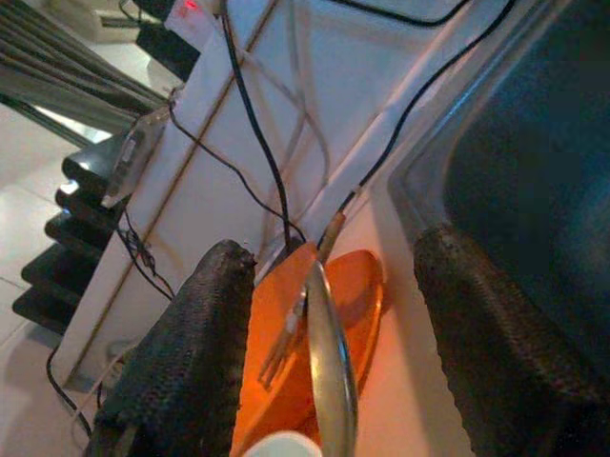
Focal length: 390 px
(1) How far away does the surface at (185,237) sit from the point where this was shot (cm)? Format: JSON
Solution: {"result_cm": 53.0}
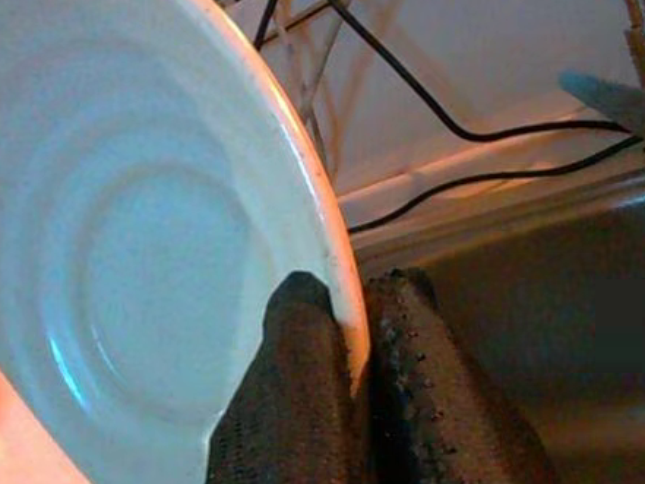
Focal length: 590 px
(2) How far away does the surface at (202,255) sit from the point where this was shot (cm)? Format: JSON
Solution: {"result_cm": 13.6}
